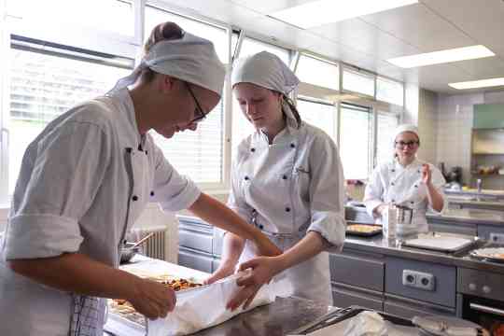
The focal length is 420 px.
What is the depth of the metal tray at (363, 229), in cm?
270.7
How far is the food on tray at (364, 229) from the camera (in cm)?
284.4
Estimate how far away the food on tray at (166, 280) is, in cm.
140.6
